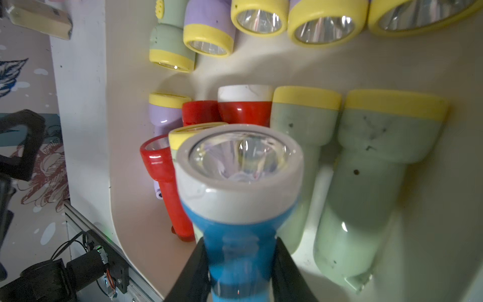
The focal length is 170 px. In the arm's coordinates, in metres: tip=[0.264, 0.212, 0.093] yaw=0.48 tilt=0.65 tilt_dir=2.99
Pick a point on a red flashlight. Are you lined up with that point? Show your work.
Red flashlight: pixel (155, 149)
Going straight down, the gripper lands at: (241, 246)
Gap right in the picture ≈ -0.111 m
Gap up in the picture ≈ 0.043 m
Picture right, in the arm's axes = (cos(yaw), sin(yaw)) = (cos(0.48), sin(0.48)) = (0.887, 0.462)
Picture up, in the arm's axes = (-sin(yaw), cos(yaw)) = (-0.462, 0.887)
Move = gap right × picture right + gap up × picture up = -0.111 × (0.887, 0.462) + 0.043 × (-0.462, 0.887) = (-0.118, -0.013) m
New position = tip + move = (0.264, 0.212) + (-0.118, -0.013) = (0.146, 0.199) m
Length of the move = √((-0.118)² + (-0.013)²) = 0.119 m
Lined up (within 0.02 m)? 0.119 ≥ 0.02, so no
